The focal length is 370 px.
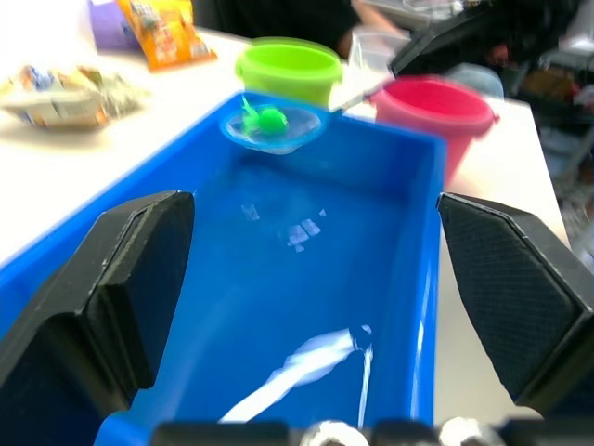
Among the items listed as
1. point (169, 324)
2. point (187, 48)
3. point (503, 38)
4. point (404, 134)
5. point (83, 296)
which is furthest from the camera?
point (187, 48)

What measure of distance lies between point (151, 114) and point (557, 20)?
15.83 inches

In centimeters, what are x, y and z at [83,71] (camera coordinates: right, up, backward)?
(-21.1, 15.3, -35.9)

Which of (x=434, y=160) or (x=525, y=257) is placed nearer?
(x=525, y=257)

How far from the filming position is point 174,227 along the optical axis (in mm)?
79

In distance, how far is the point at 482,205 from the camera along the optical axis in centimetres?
7.9

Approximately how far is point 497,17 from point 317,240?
0.179 meters

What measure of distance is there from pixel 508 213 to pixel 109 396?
0.268 feet

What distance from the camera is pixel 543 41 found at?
0.214 metres

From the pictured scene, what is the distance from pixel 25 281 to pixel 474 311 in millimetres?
149

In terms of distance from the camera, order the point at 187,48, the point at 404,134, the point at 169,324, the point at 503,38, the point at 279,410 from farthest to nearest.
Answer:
the point at 187,48 > the point at 404,134 > the point at 503,38 > the point at 279,410 > the point at 169,324

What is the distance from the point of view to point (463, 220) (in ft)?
0.278

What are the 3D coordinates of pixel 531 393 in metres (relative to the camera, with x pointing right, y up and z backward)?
(0.042, -0.030, -0.063)

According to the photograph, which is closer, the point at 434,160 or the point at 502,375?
the point at 502,375

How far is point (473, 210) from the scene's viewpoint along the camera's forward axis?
8.1 cm

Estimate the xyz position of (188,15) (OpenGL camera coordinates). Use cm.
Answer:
(-17.4, 34.2, -58.8)

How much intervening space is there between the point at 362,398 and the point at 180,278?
12.3 cm

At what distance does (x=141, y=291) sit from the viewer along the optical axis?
0.062 m

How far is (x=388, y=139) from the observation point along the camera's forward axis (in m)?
0.298

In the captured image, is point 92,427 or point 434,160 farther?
point 434,160

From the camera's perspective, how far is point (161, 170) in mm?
236

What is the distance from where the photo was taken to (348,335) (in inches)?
7.91

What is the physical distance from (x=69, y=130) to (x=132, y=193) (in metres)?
0.246
